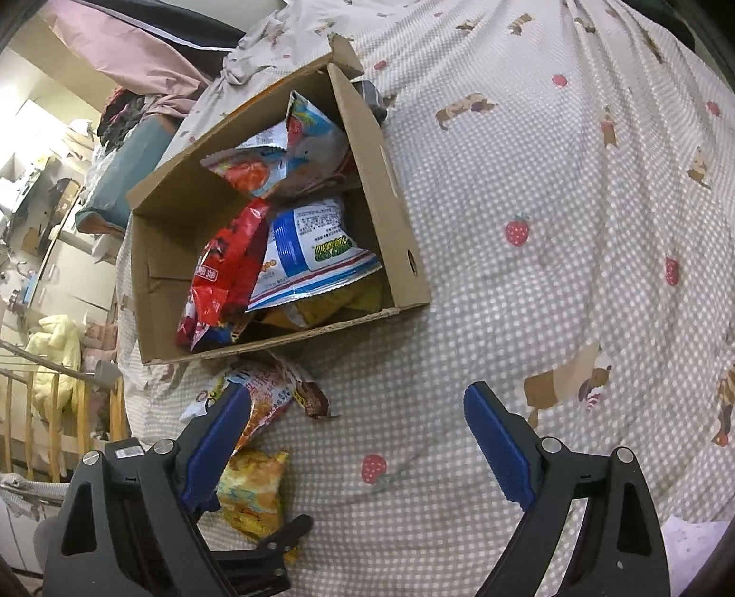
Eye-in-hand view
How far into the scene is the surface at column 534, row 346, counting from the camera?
16.8 cm
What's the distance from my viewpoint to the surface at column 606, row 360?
14.1 cm
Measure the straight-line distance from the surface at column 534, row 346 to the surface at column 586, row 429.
6.8 cm
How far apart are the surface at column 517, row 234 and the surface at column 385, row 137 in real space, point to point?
19.6 cm
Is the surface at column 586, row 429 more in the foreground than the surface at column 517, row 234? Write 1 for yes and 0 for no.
1
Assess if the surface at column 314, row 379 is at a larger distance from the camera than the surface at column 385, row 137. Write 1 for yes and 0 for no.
0
